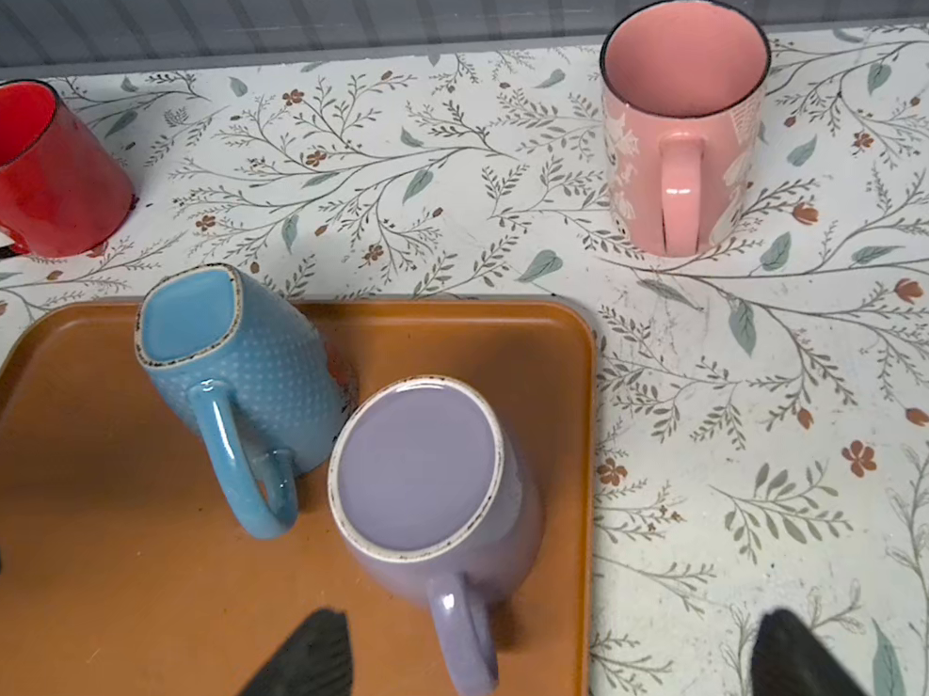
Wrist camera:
If the pink mug located at (683,58) is handed over to where the blue mug located at (232,353) sits, which way does it travel in the image, left or right?
Answer: Left.
Looking at the front of a transparency of this image, is the blue mug located at (232,353) on the left or right of the pink mug located at (683,58)?
Answer: Left.
